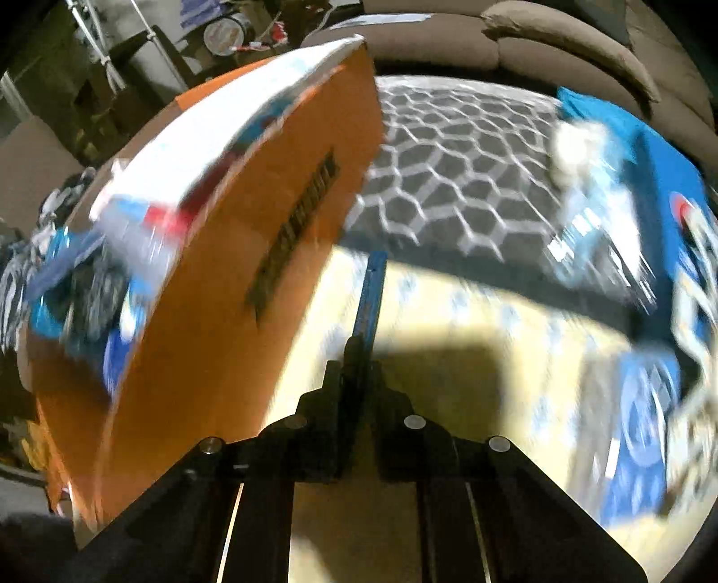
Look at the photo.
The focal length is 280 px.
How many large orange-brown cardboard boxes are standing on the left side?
There is one large cardboard box on the left.
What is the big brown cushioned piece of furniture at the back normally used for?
It is a couch, normally used for sitting or lounging on.
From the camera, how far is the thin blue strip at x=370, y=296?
about 14.5 cm
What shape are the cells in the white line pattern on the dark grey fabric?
Roughly hexagonal, like a honeycomb
